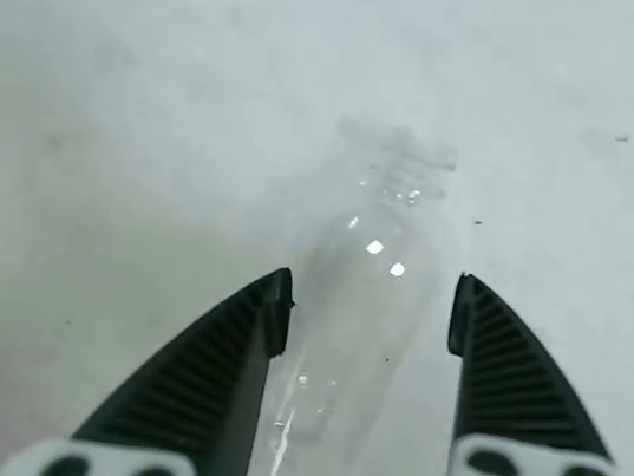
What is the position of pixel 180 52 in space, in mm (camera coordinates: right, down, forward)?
(-42, -57, 164)

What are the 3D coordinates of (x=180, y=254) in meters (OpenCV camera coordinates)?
(-0.046, 0.006, 0.180)

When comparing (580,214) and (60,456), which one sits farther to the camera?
(580,214)

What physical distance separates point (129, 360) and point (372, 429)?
90mm

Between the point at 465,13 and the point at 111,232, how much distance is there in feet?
0.43

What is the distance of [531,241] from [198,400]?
0.12 metres

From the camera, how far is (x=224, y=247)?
17.8cm

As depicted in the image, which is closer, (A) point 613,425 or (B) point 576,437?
(B) point 576,437

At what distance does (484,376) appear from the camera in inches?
3.86

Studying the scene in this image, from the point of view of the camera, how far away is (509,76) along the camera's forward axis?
0.15m

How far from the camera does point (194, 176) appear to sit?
0.568ft

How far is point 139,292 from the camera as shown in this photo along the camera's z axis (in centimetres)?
18.6

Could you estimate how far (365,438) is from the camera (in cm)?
19.0

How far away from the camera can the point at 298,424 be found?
192 millimetres

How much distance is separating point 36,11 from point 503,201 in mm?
156

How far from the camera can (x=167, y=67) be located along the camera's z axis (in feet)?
0.54

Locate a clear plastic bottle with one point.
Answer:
(368, 245)
